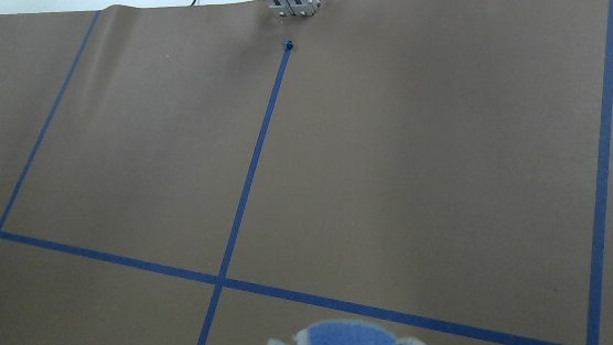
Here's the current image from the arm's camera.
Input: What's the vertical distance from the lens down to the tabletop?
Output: The camera is at 52 cm.
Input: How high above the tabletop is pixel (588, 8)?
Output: Its height is 0 cm.
